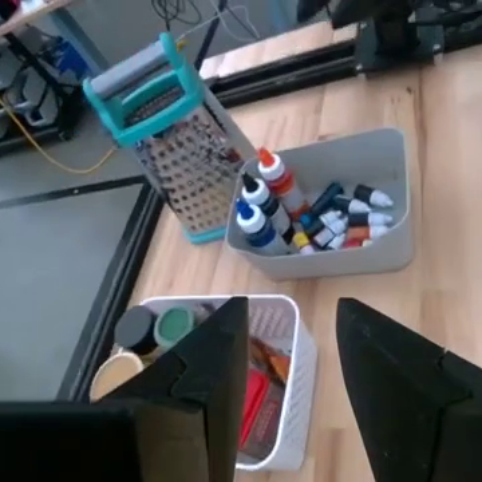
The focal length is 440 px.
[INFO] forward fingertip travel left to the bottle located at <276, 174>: 0.392 m
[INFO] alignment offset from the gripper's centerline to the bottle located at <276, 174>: right by 0.012 m, then down by 0.037 m
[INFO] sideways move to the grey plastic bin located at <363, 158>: right by 0.114 m
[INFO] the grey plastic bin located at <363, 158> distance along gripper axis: 0.412 m
